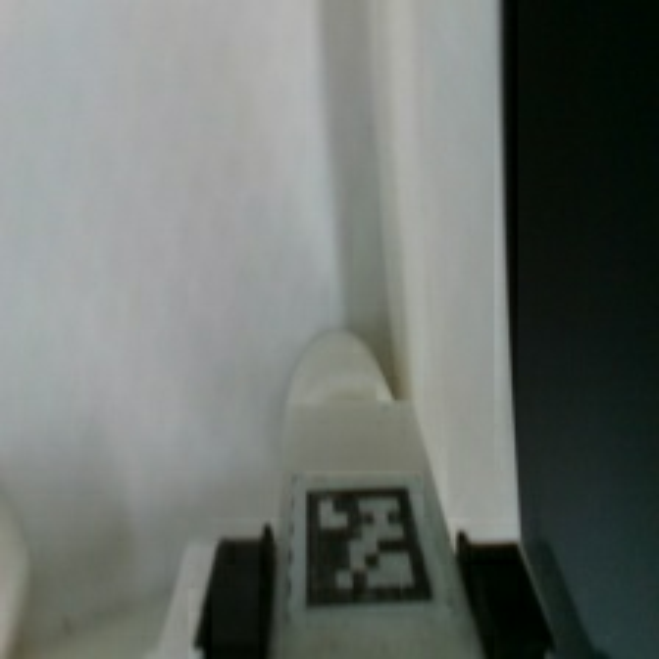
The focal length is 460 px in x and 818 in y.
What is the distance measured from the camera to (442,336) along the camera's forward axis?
123 millimetres

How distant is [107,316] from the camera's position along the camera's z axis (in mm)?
138

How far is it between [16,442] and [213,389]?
0.059 meters

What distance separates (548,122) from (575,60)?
1.3 cm

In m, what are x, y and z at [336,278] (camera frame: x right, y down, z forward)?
(0.001, -0.008, 0.143)

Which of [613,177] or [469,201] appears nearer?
[469,201]

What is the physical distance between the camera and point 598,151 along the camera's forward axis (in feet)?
0.491

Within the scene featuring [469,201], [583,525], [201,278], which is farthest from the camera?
[583,525]

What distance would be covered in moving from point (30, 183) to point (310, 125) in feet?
0.261

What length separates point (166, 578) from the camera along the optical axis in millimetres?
149

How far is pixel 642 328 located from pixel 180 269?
0.500ft

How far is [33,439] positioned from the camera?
141 millimetres

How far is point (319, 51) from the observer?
0.442ft

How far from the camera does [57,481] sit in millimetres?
143

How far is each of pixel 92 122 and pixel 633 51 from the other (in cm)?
16.4

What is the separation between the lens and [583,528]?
0.543 feet

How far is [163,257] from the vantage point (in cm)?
13.8

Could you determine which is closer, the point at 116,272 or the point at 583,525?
the point at 116,272

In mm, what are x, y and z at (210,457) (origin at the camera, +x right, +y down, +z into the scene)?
(-39, 24, 146)

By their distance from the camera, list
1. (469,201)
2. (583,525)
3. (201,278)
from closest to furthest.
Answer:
(469,201), (201,278), (583,525)

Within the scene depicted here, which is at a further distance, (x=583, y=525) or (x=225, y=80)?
(x=583, y=525)

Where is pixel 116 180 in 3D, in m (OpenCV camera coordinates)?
(-0.063, -0.023, 0.134)
